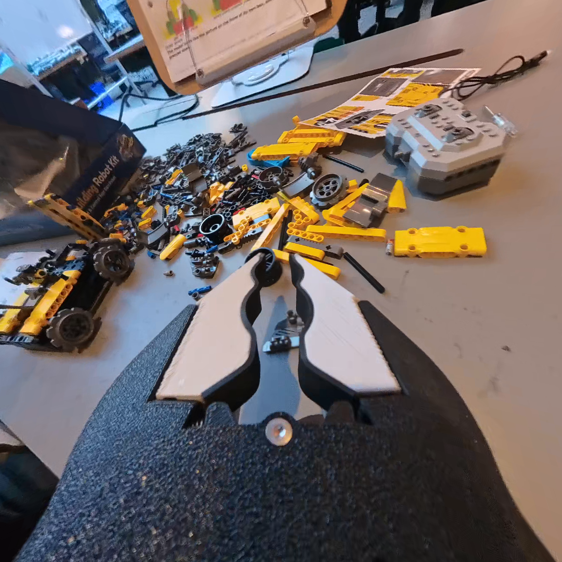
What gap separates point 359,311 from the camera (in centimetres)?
9.2

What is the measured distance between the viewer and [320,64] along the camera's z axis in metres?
0.462

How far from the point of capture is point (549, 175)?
0.184 metres

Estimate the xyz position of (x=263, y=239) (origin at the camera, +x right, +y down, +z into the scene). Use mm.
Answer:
(-18, -41, 236)

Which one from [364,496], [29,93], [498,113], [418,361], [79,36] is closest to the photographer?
[364,496]

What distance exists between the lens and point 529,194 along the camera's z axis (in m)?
0.181

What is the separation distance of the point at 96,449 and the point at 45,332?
0.880 feet

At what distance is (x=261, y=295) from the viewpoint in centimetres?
21.1

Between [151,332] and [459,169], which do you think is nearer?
[459,169]

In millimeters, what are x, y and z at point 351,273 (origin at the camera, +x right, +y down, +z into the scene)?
(58, -6, 193)

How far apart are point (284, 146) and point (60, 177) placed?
1.190 feet

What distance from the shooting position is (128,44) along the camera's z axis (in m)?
1.708

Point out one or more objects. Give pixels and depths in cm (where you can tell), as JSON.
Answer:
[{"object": "black toy wheel", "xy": [269, 269]}, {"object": "grey table", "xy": [456, 349], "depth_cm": 14.2}, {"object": "dark box", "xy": [61, 170], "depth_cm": 37.4}, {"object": "monitor stand", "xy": [267, 70], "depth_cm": 51.1}, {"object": "grey controller", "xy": [444, 152], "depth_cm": 18.7}, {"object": "yellow panel", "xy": [438, 243], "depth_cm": 17.5}]

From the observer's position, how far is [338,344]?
0.255ft

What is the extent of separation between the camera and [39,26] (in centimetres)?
221.2

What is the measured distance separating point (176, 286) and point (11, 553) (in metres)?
0.312

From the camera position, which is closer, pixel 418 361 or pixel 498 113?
pixel 418 361

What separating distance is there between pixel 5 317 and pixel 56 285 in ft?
0.206
